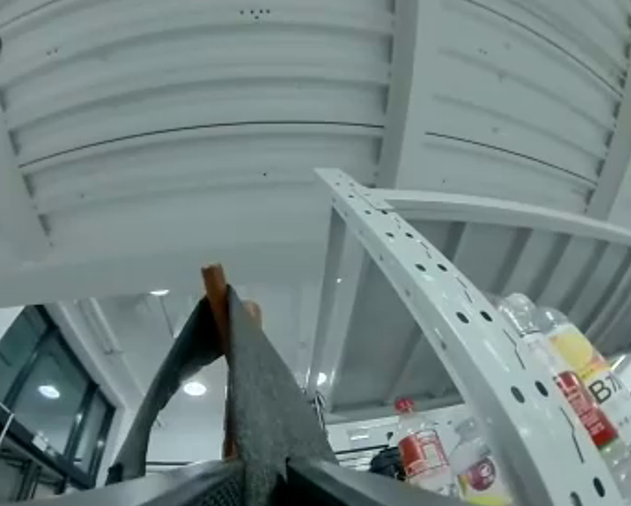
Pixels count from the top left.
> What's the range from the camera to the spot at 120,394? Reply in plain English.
Depth: 371.7 centimeters.
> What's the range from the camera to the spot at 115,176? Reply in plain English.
Depth: 111.8 centimeters.
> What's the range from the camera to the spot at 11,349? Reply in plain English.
Depth: 214.5 centimeters.
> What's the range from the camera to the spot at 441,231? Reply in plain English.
Depth: 44.3 centimeters.
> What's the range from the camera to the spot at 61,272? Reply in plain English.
Depth: 97.8 centimeters.
